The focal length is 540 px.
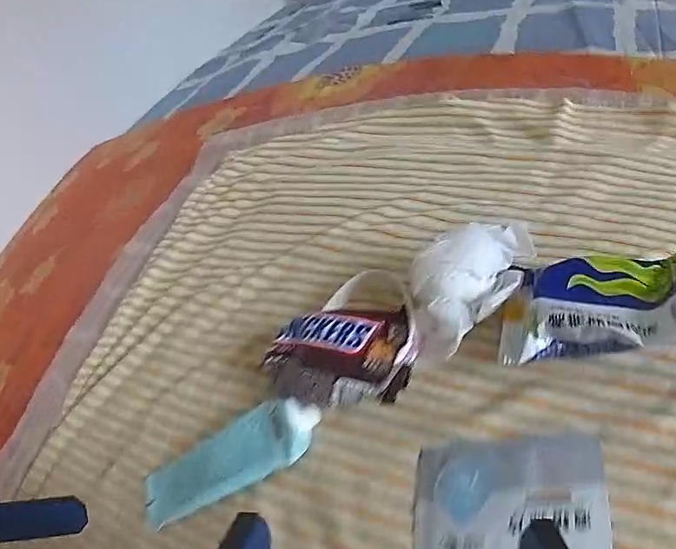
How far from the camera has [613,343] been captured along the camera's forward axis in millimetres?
202

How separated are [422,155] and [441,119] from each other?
0.050 meters

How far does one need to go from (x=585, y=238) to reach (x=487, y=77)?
26.3cm

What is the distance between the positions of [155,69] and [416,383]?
3.445 ft

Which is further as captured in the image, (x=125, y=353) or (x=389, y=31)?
(x=389, y=31)

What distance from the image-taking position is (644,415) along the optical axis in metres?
0.190

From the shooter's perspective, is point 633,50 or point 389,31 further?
point 389,31

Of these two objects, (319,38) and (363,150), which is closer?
(363,150)

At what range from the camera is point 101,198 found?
0.675 metres

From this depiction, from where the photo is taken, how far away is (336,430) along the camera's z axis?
244mm

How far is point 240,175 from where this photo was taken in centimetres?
45.9

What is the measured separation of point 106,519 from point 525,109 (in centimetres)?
39.5

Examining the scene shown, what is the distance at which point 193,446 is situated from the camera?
273mm

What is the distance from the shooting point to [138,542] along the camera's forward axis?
24.1cm

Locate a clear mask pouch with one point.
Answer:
(509,506)

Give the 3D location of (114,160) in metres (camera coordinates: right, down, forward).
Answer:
(-0.352, -0.193, 0.785)

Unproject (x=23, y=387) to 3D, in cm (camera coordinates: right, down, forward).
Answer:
(-29.4, 8.9, 42.6)

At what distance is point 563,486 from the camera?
0.600 ft
